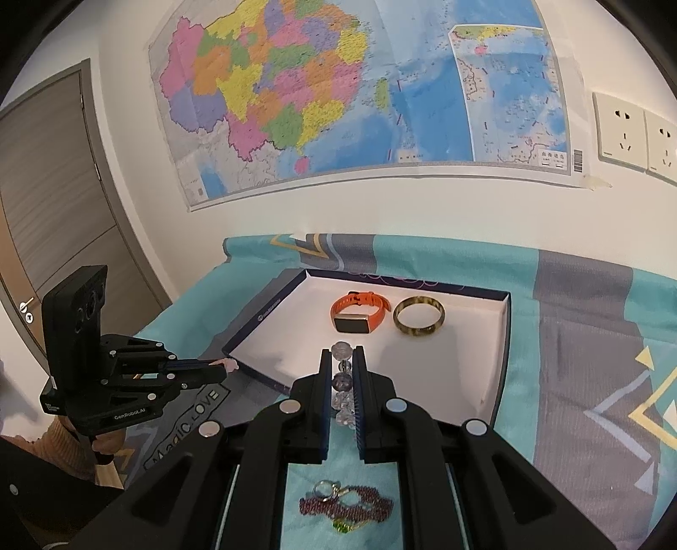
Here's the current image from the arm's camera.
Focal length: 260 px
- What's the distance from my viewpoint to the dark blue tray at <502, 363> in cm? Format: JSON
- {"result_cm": 19.9}
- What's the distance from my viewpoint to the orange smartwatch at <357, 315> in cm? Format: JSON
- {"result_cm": 29.4}
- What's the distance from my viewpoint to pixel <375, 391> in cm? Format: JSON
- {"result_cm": 8.9}
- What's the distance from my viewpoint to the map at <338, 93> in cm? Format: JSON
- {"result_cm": 29.3}
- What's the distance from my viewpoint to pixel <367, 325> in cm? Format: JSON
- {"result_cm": 29.0}
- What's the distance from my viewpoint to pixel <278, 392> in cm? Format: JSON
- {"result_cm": 26.1}
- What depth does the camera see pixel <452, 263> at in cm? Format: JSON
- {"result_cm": 34.6}
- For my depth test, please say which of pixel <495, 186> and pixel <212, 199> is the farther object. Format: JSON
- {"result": "pixel <212, 199>"}
